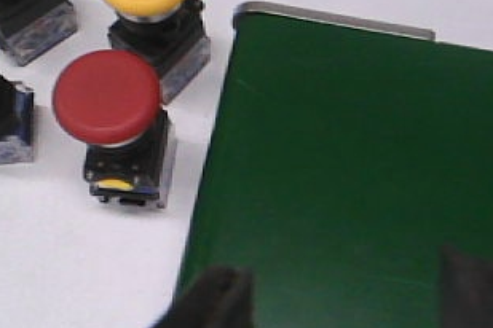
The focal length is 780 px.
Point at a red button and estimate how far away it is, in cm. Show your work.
Location: (109, 89)
Endpoints: (53, 97), (160, 97)
Apparent size = 160 - 53 = 107 px
True size ≈ 3.7 cm
Distance from the camera = focal length * true size / apparent size = 780 * 3.7 / 107 = 27.0 cm
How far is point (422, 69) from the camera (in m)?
0.309
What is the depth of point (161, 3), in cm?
30.6
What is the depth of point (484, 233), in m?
0.282
